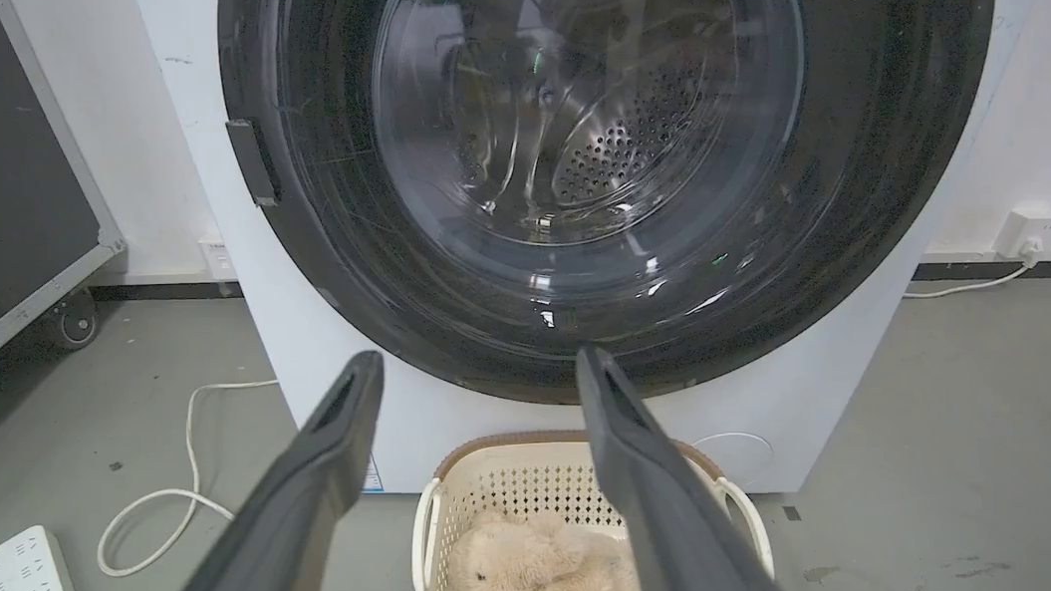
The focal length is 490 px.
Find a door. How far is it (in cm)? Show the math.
Pixel: (857, 189)
Edges: (253, 196), (928, 196)
Apparent span = 928 - 253 = 675 px
Actual span ≈ 48.0 cm
Distance from the camera = focal length × actual span / apparent span = 490 × 48.0 / 675 = 34.8 cm
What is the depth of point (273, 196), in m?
0.36
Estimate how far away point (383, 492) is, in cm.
66.9
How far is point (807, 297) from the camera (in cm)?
37.9
